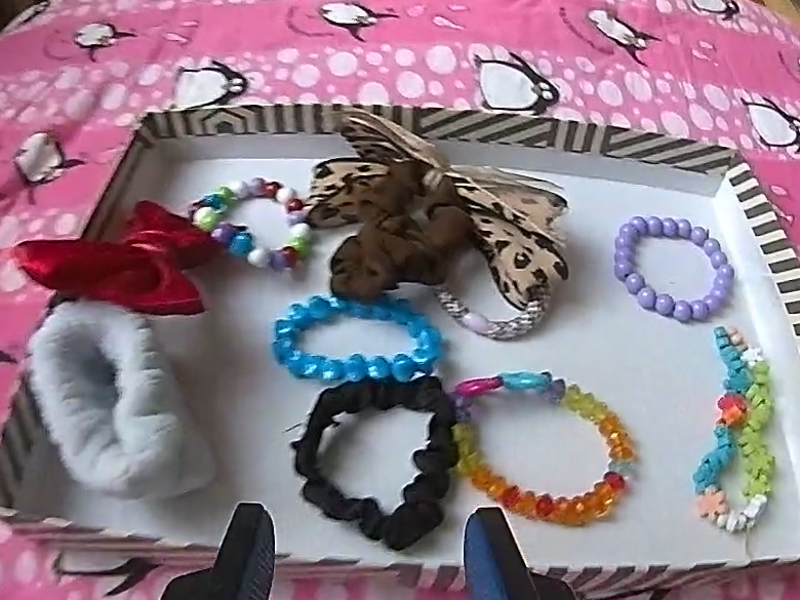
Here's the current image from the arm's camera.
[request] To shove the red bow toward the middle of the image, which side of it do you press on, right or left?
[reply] left
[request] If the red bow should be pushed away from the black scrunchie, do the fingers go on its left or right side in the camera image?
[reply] right
